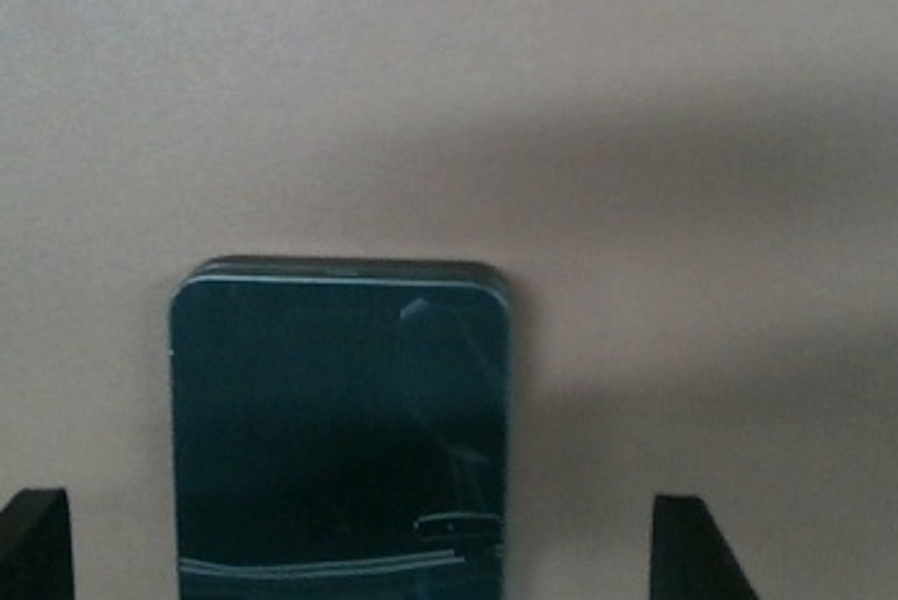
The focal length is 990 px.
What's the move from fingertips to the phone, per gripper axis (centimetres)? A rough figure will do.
Left: 1 cm; up: 1 cm; forward: 4 cm.
